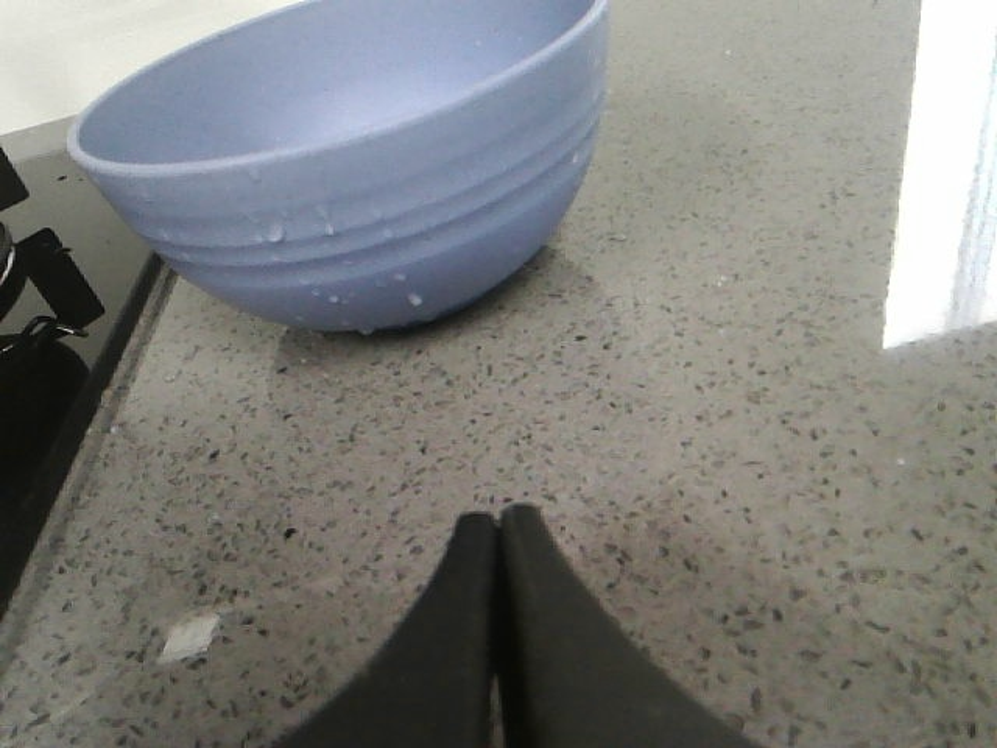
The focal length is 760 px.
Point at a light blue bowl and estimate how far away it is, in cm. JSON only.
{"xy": [351, 155], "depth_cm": 15.4}
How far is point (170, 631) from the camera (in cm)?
15.9
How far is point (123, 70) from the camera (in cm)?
50.9
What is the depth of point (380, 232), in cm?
16.9
